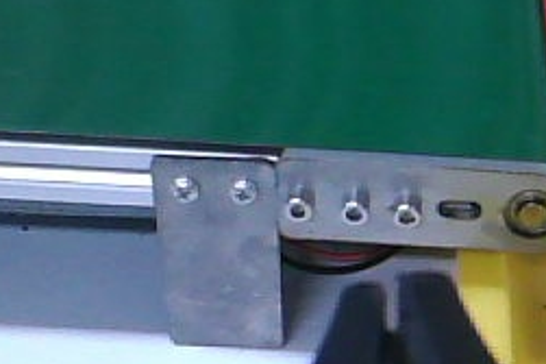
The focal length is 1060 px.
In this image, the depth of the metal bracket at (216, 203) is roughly 0.291 m.
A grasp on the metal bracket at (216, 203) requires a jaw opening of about 0.034 m.
